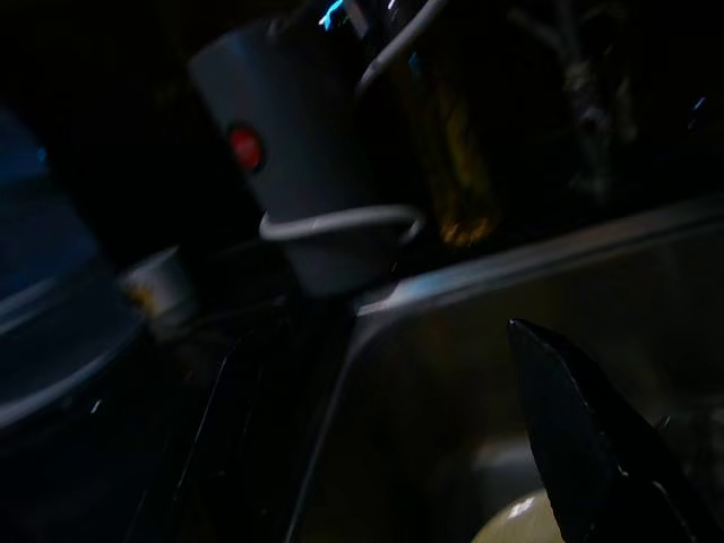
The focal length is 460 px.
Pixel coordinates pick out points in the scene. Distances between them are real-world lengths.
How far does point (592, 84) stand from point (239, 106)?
289 millimetres

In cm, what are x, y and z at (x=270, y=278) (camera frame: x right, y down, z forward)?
(-11.1, 2.4, 56.7)

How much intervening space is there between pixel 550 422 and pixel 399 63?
0.347 meters

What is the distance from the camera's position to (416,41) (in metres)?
0.363

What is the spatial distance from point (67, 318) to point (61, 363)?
1.84 inches

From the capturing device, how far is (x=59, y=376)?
0.475 m

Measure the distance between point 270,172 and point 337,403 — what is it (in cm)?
20.1

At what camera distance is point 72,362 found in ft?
1.583

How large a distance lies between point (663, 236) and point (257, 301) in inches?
15.30

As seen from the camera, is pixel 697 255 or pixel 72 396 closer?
pixel 697 255

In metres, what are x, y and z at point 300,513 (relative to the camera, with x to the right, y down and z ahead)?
(-0.034, 0.141, 0.254)

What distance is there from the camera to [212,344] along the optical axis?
44.9cm

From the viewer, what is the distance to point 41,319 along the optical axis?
0.467 meters

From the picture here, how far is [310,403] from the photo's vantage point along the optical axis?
32.2cm

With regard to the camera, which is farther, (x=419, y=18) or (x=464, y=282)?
(x=464, y=282)

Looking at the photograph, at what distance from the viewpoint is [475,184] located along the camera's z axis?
41.5 centimetres

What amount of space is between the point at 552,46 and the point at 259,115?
25.7cm

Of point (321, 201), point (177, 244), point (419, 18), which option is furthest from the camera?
point (177, 244)

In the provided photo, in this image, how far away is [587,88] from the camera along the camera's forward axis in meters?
0.377

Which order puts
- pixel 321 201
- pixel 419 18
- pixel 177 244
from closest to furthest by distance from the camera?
pixel 419 18 < pixel 321 201 < pixel 177 244

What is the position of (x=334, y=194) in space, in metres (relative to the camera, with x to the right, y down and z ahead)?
(-0.024, -0.057, 0.404)

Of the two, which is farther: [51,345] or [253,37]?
[51,345]

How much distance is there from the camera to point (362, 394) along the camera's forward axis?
369 mm
